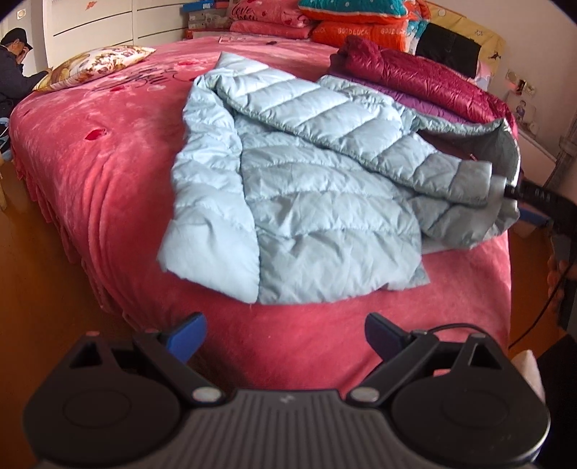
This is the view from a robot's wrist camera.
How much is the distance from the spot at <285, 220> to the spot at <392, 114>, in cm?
About 31.7 centimetres
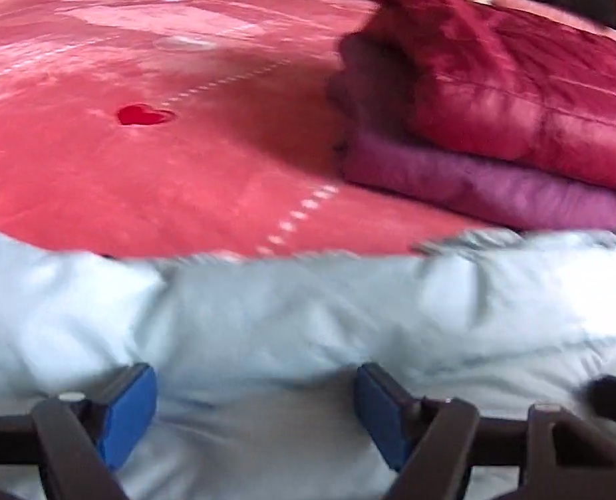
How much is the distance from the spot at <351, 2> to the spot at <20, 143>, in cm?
About 86.3 centimetres
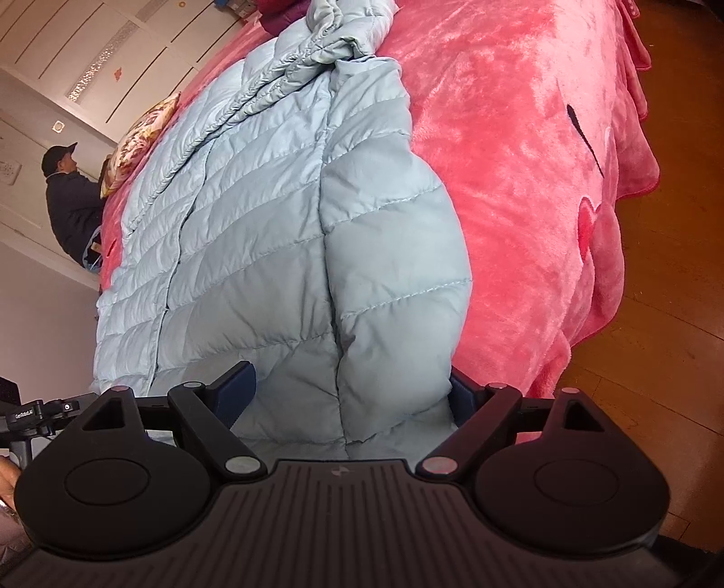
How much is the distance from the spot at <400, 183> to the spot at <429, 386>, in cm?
About 8.7 centimetres
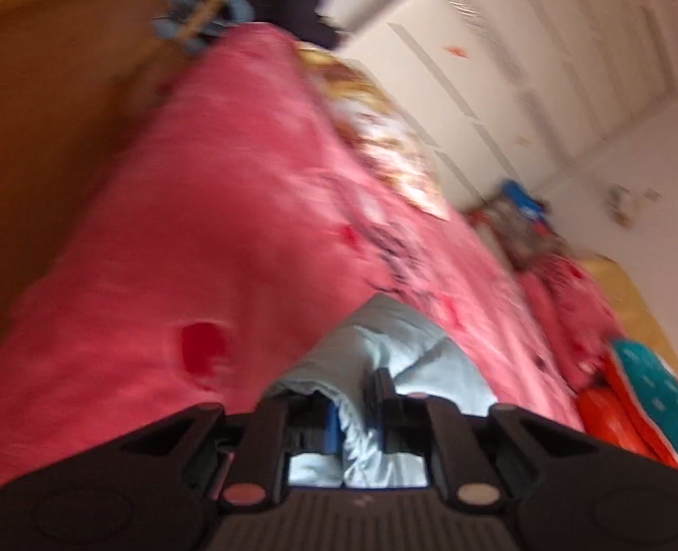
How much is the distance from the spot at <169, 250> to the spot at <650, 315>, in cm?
About 214.3 centimetres
